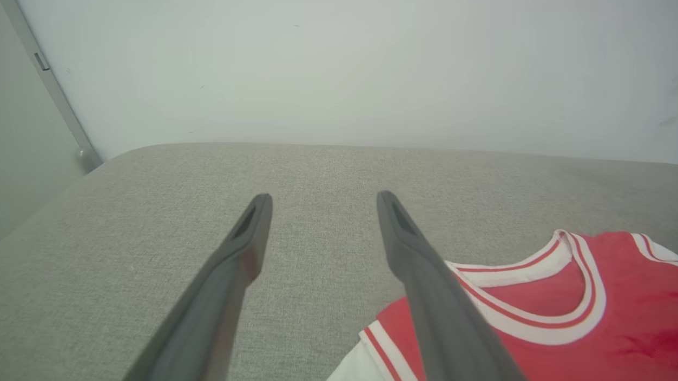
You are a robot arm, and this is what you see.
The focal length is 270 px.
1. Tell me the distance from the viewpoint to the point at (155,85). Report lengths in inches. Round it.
~22 in
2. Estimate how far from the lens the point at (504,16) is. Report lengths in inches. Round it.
~18 in
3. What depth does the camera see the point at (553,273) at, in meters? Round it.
~0.23 m
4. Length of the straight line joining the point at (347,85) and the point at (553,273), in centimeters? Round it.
~46 cm
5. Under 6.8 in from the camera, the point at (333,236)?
nope
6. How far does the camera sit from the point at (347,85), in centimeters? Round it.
~54 cm
